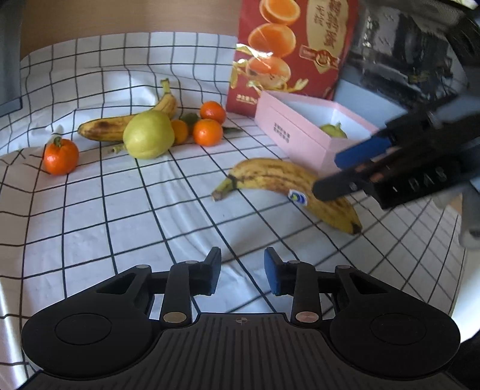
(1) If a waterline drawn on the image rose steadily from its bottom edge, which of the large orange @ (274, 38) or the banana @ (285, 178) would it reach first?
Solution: The banana.
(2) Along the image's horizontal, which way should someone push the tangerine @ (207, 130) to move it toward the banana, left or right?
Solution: Right.
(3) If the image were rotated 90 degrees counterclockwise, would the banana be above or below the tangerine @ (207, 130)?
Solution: Above.
